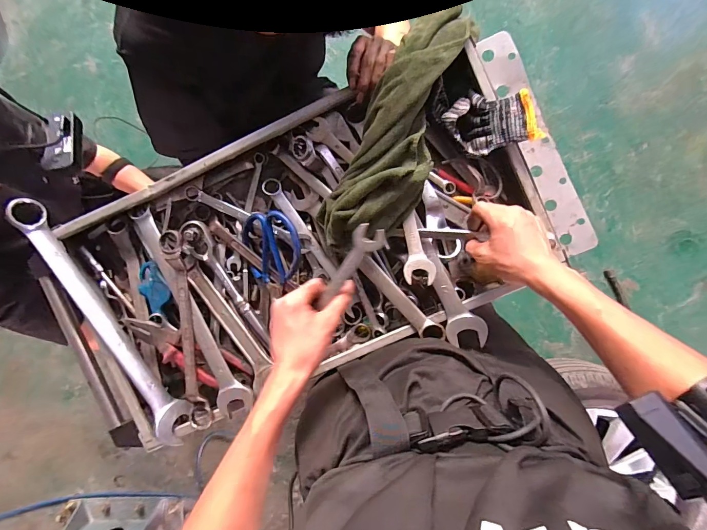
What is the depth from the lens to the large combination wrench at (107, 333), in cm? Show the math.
Edges: (17, 198), (182, 442)
Physical size across the view ≈ 42.6 cm
Size in the image = √((182 − 17)² + (442 − 198)²) = 295 px
Focal length ≈ 360 px
Depth = focal length × physical size / size in the image = 360 × 42.6 / 295 = 52.0 cm
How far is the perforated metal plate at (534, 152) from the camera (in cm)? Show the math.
Edges: (490, 35), (583, 252)
Physical size across the view ≈ 35.0 cm
Size in the image = √((583 − 490)² + (252 − 35)²) = 236 px
Depth = focal length × physical size / size in the image = 360 × 35.0 / 236 = 53.4 cm
